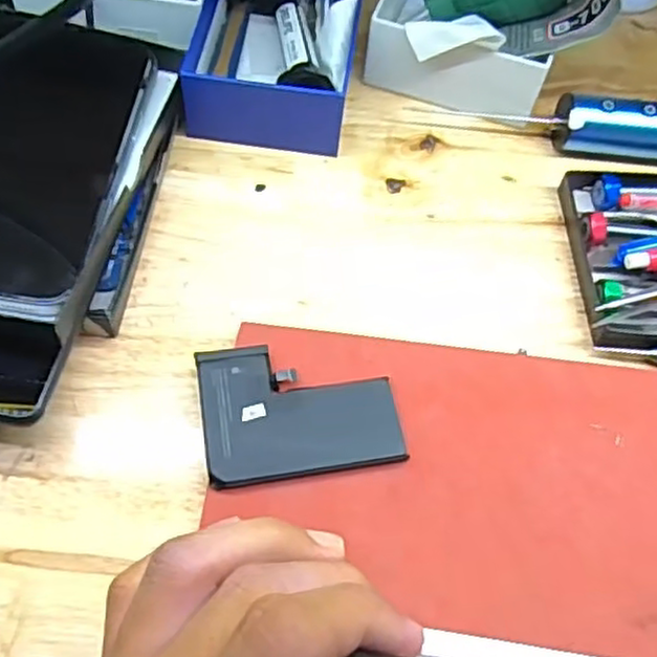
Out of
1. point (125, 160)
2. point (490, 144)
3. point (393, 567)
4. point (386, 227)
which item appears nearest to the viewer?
point (393, 567)

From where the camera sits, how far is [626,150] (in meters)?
0.39

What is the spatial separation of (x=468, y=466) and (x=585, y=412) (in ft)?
0.19

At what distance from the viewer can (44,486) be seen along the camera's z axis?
0.28m

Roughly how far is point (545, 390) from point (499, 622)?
0.10 metres

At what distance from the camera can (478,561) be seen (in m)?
0.27

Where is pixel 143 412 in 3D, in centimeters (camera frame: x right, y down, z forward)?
(-7.6, 3.4, 30.1)

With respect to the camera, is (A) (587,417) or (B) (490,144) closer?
(A) (587,417)

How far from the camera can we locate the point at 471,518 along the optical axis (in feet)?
0.92

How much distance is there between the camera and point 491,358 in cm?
32.4

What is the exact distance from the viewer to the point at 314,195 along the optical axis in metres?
0.37

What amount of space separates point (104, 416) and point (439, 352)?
0.14m

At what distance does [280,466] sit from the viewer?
283 mm

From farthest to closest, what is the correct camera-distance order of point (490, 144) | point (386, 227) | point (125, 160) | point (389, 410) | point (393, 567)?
point (490, 144)
point (386, 227)
point (125, 160)
point (389, 410)
point (393, 567)

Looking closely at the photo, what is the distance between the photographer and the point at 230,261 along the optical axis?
34.5 centimetres

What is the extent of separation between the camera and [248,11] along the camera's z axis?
0.43 m

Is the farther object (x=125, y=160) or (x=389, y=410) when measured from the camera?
(x=125, y=160)

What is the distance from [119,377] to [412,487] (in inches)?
5.06

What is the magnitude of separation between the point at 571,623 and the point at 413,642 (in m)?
0.11

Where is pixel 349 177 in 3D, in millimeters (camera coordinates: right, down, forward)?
(11, -78, 378)

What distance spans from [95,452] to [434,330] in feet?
0.50

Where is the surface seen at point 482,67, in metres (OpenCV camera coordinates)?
(0.081, -0.137, 0.380)
